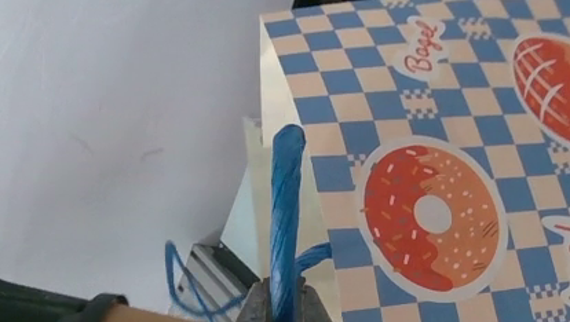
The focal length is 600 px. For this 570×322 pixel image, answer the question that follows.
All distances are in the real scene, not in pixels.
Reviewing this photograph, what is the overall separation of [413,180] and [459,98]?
0.126 feet

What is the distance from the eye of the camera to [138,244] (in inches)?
34.10

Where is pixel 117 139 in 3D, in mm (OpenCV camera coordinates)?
(-223, -27, 804)

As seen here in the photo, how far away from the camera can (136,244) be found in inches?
34.10

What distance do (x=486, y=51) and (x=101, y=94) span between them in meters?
0.633

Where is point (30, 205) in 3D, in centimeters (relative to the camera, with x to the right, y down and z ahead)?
(-33.0, 5.9, 77.1)

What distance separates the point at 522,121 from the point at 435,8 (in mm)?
57

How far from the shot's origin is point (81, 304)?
242 millimetres

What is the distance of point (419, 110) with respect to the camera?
8.27 inches

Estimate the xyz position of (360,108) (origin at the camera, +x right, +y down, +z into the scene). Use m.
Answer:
(0.026, -0.018, 0.208)

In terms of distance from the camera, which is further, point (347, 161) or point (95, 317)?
point (95, 317)

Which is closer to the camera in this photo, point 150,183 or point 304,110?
point 304,110

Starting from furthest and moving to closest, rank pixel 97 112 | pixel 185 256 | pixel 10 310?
pixel 185 256 > pixel 97 112 > pixel 10 310

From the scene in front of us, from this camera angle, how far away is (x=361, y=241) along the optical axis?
0.607 ft

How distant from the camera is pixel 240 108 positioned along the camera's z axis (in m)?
0.882

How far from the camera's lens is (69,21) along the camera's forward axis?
73.0cm

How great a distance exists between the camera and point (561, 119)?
0.216 m

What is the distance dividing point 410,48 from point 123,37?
60.8cm

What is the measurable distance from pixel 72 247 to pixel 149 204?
0.121 m

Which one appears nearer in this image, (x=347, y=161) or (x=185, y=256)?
(x=347, y=161)

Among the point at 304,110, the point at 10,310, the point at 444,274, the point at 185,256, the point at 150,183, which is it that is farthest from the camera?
the point at 185,256

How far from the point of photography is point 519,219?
195 millimetres

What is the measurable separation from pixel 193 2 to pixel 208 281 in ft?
1.261
